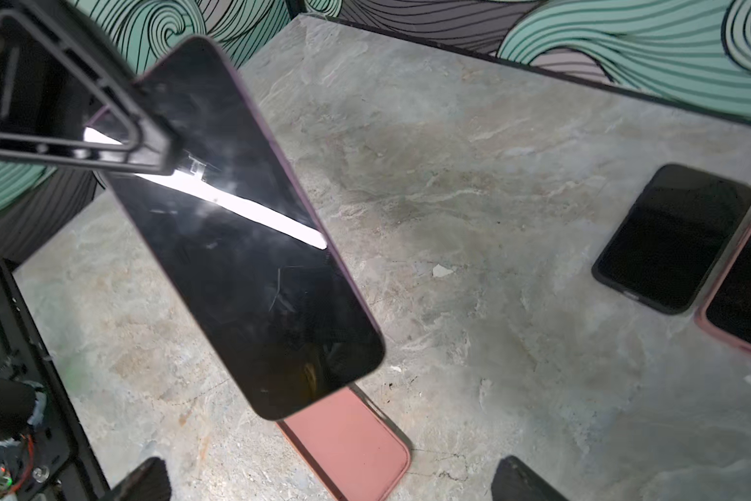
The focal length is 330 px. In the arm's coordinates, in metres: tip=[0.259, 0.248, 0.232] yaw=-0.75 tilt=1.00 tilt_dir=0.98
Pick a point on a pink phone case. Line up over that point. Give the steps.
Pink phone case: at (703, 321)
Going straight down, the gripper lands at: (387, 481)
Offset right in the image ~ 0.273 m
Offset up in the image ~ 0.104 m
Image right, in the arm's axes = (cos(yaw), sin(yaw)) = (cos(-0.75), sin(-0.75)) = (0.732, -0.682)
Image up, in the arm's axes = (-sin(yaw), cos(yaw)) = (0.682, 0.732)
Move = offset right * image right + offset up * image up = 0.273 * (0.732, -0.682) + 0.104 * (0.682, 0.732) = (0.271, -0.110) m
Target = tip + move = (0.259, 0.248) + (0.271, -0.110) = (0.530, 0.138) m
Distance to move = sqrt(0.271**2 + (-0.110)**2) = 0.292 m
Already lined up (within 0.02 m)? 0.292 >= 0.02, so no
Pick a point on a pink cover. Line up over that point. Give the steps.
Pink cover: at (339, 435)
Going straight down, the gripper lands at: (387, 481)
Offset right in the image ~ -0.042 m
Offset up in the image ~ 0.036 m
Image right, in the arm's axes = (cos(yaw), sin(yaw)) = (cos(-0.75), sin(-0.75)) = (0.732, -0.682)
Image up, in the arm's axes = (-sin(yaw), cos(yaw)) = (0.682, 0.732)
Move = offset right * image right + offset up * image up = -0.042 * (0.732, -0.682) + 0.036 * (0.682, 0.732) = (-0.006, 0.055) m
Target = tip + move = (0.259, 0.248) + (-0.006, 0.055) = (0.253, 0.303) m
Distance to move = sqrt((-0.006)**2 + 0.055**2) = 0.055 m
Already lined up (within 0.02 m)? 0.055 >= 0.02, so no
